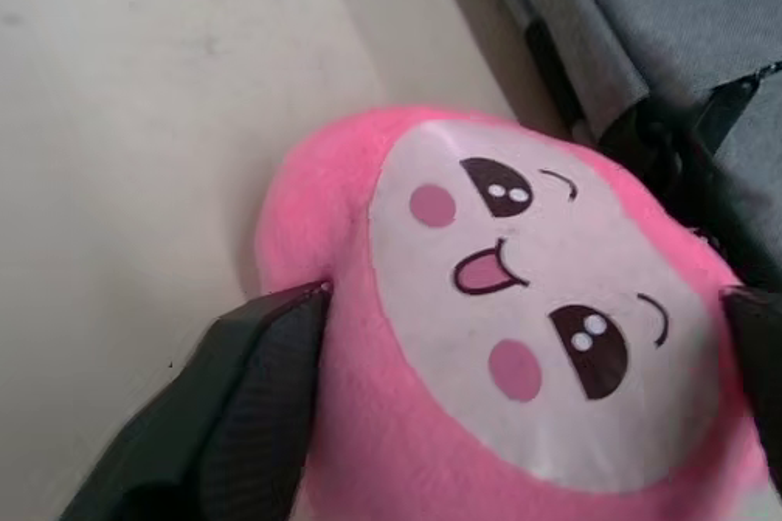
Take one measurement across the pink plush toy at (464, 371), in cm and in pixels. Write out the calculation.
Actual size ≈ 6.4 cm
Edge pixels: (321, 393), (727, 332)
Size in the image = √((727 - 321)² + (393 - 332)²) = 411 px
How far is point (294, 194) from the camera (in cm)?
10.2
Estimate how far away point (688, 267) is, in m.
0.104
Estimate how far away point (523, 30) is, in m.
0.157
